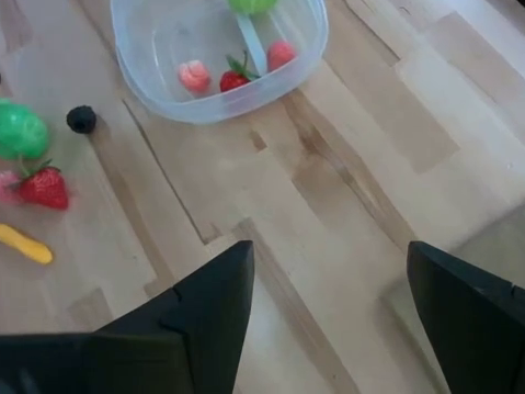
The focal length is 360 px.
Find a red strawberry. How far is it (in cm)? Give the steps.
Location: (41, 190)
Opposite edges: (41, 204), (50, 165)
Span in pixels = sqrt((50 - 41)^2 + (204 - 165)^2) = 40 px
True span ≈ 3.2 cm
Distance = focal length * true span / span in pixels = 360 * 3.2 / 40 = 28.8 cm
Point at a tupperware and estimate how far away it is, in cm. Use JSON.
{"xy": [172, 31], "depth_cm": 35.2}
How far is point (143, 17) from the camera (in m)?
0.36
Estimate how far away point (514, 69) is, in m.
0.32
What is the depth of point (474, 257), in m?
0.27
